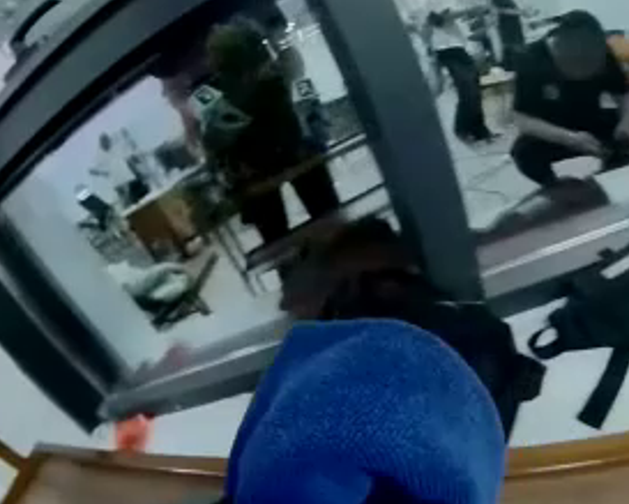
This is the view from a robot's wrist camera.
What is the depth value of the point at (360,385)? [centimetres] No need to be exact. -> 8 cm
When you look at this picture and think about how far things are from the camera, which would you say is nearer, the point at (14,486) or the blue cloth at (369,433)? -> the blue cloth at (369,433)
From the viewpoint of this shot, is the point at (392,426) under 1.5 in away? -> nope
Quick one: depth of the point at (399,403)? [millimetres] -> 75 mm
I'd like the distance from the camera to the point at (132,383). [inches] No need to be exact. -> 33 in
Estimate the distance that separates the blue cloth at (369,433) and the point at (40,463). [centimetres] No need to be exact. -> 42 cm
